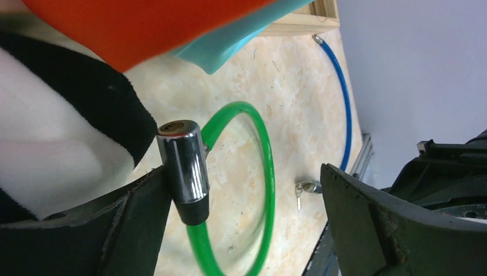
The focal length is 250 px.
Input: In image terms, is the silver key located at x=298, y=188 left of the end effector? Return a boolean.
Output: false
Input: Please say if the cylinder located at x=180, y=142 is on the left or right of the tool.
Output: left
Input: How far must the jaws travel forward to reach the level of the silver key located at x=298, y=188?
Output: 12.5 cm
